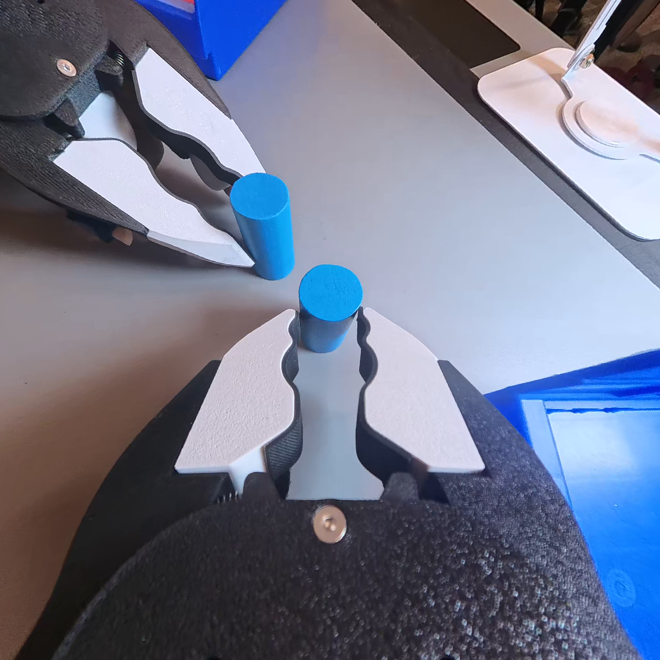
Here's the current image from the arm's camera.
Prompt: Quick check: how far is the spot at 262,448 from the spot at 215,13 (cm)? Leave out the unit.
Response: 31.3

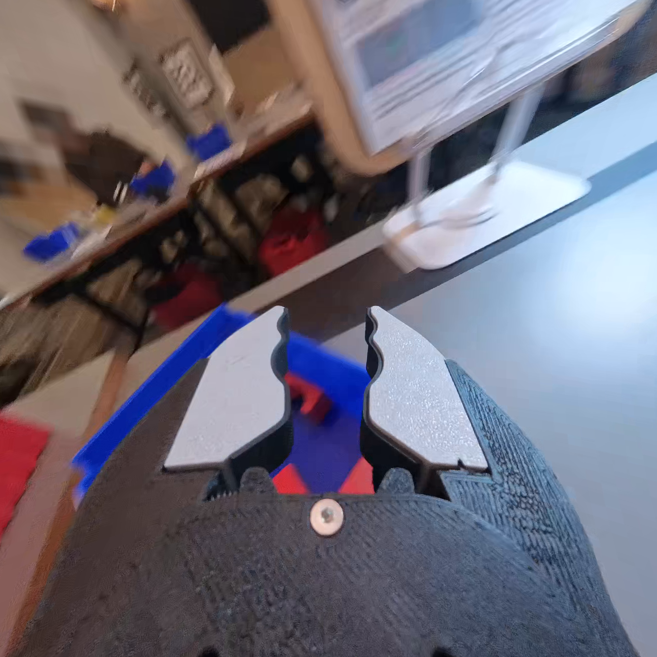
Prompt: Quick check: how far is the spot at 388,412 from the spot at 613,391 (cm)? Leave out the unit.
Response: 25.9

